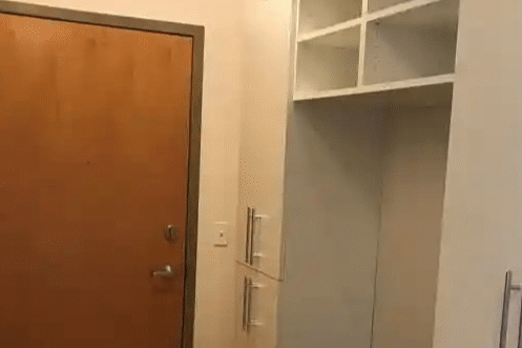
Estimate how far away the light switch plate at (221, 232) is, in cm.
425.8
